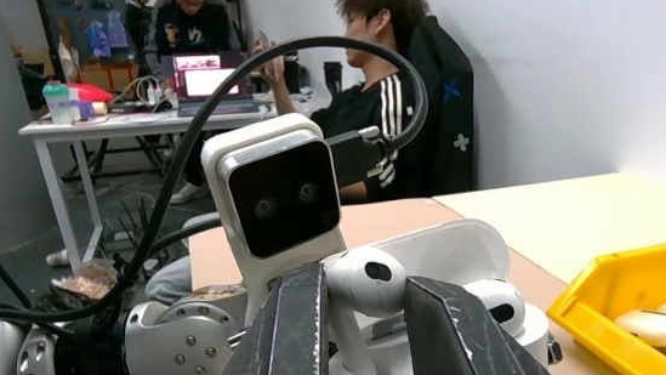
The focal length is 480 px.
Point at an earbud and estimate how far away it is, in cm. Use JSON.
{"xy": [501, 297], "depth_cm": 12.1}
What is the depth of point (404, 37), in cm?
115.5
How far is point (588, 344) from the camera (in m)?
0.39
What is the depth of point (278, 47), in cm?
23.3
